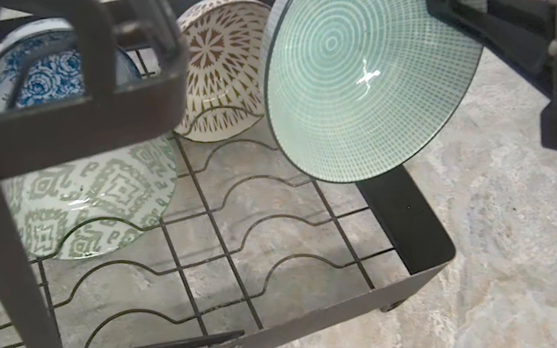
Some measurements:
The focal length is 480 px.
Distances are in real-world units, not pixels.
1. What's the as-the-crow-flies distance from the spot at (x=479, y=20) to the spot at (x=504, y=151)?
approx. 28.1cm
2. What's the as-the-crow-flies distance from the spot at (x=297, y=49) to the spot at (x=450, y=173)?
approx. 25.8cm
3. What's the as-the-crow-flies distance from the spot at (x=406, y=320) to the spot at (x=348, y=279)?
approx. 5.0cm
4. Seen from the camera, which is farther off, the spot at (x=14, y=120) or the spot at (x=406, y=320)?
the spot at (x=406, y=320)
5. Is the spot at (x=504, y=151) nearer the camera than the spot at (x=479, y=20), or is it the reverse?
the spot at (x=479, y=20)
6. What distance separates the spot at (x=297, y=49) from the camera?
approx. 26.3cm
